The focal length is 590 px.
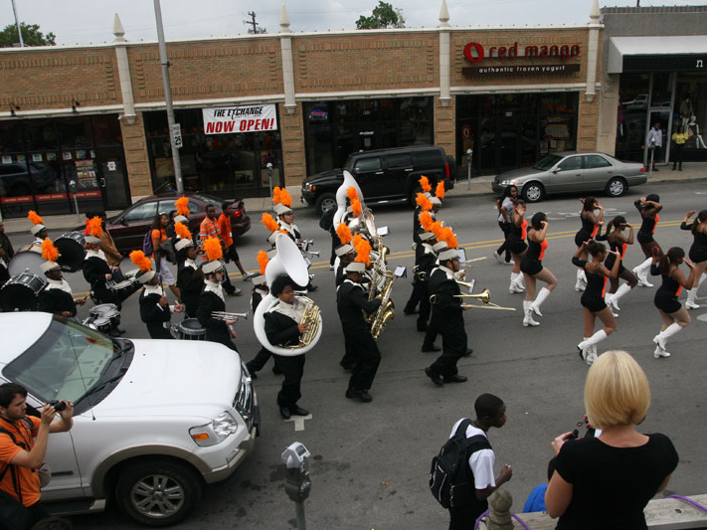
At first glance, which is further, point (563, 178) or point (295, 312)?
point (563, 178)

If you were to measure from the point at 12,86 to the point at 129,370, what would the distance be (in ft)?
62.1

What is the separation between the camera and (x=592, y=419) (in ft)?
8.96

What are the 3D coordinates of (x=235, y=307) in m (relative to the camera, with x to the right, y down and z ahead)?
(-2.12, 0.77, 10.50)

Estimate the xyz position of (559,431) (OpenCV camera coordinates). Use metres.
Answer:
(2.12, 1.71, 6.00)

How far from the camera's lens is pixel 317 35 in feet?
68.2

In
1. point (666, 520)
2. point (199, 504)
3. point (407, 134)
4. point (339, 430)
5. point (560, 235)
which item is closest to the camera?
point (666, 520)

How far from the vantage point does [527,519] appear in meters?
3.63

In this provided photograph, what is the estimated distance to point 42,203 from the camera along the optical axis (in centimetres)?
2168

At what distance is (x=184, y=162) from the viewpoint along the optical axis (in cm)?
2205

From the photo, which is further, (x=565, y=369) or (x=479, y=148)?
(x=479, y=148)

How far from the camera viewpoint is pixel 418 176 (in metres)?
17.9

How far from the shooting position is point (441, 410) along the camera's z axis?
657cm

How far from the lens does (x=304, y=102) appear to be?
21.6 m

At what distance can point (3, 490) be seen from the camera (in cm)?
387

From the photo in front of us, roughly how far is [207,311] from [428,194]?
4.95 metres

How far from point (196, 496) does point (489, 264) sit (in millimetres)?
8400

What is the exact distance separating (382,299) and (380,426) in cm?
186

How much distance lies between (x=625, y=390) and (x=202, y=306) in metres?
5.36

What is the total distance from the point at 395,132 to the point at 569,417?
17.6 meters

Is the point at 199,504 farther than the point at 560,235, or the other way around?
the point at 560,235

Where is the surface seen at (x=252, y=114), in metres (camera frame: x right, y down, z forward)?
(-3.67, -5.44, 21.24)

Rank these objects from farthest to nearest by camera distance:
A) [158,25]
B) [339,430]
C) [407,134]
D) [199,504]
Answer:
[407,134]
[158,25]
[339,430]
[199,504]
